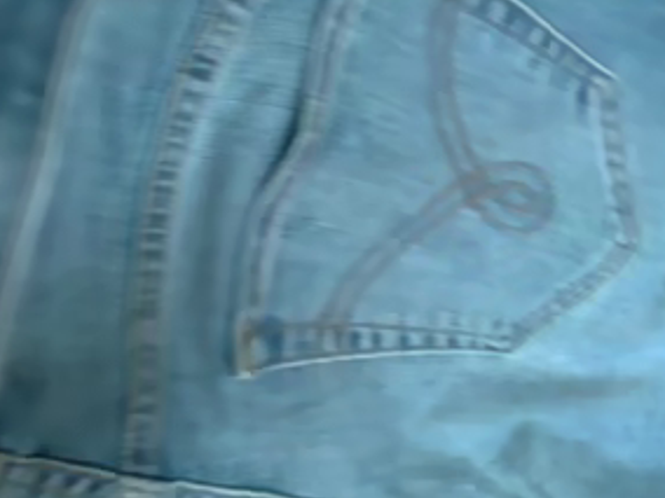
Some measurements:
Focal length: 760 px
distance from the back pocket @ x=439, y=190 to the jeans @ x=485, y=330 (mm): 58
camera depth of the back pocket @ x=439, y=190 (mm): 287
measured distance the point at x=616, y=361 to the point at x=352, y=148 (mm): 144
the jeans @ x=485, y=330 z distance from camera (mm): 299
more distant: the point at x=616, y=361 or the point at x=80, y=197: point at x=616, y=361
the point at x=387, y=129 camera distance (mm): 278
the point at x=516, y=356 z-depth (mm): 305
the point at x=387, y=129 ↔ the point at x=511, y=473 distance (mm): 146
